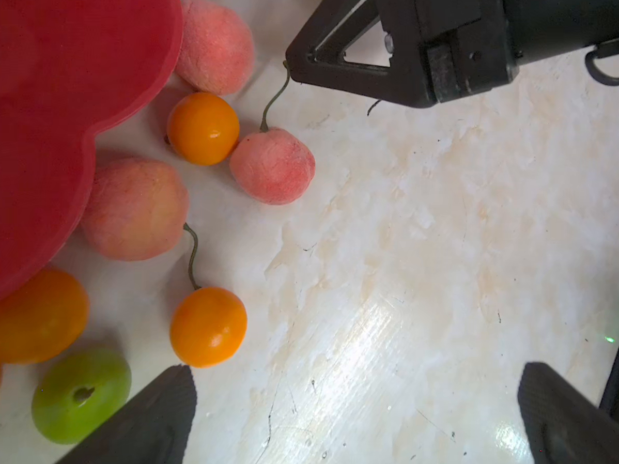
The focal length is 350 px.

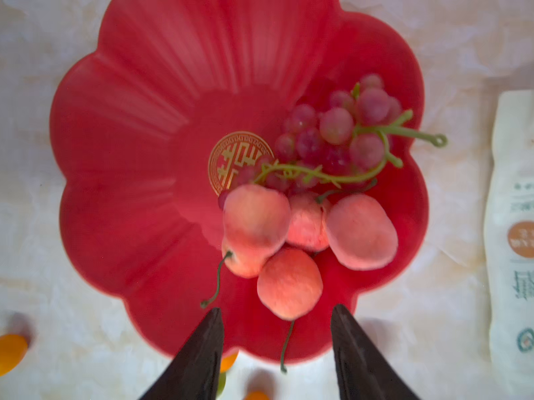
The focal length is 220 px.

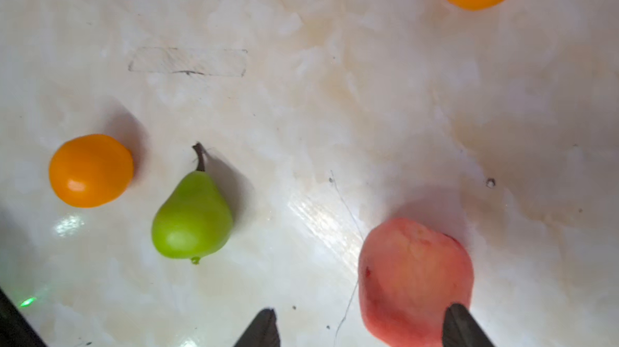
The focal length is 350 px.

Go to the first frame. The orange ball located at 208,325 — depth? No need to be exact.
~15 centimeters.
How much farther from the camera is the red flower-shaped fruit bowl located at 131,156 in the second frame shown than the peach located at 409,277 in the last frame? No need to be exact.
7 centimeters.
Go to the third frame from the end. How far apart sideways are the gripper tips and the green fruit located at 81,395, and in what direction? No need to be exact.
Left by 10 centimeters.
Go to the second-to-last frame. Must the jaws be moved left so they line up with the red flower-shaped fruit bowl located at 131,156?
Yes.
